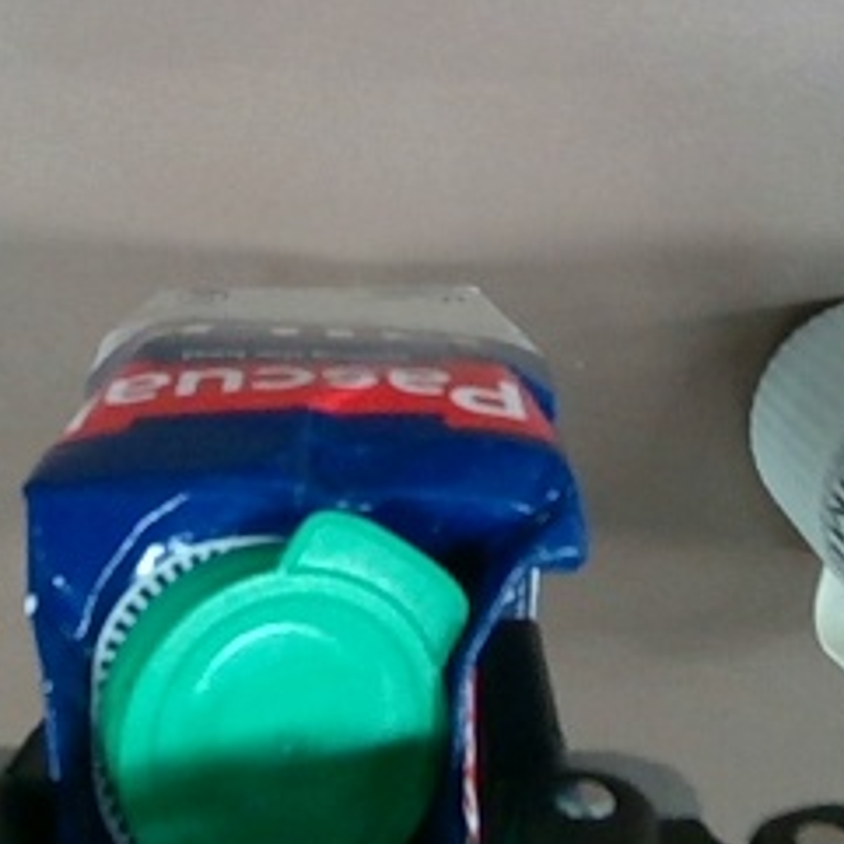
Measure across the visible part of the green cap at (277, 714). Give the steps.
Real size: about 3.0 cm
Edges: (102, 686), (444, 742)
Apparent size = sqrt((444 - 102)^2 + (742 - 686)^2) = 347 px
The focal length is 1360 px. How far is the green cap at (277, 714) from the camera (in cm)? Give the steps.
Distance from the camera = focal length * real size / apparent size = 1360 * 3.0 / 347 = 11.8 cm
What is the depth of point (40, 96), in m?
0.37
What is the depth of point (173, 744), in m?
0.11
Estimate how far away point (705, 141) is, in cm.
38.7
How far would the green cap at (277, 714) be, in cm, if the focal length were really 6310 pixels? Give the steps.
Distance from the camera = focal length * real size / apparent size = 6310 * 3.0 / 347 = 54.6 cm
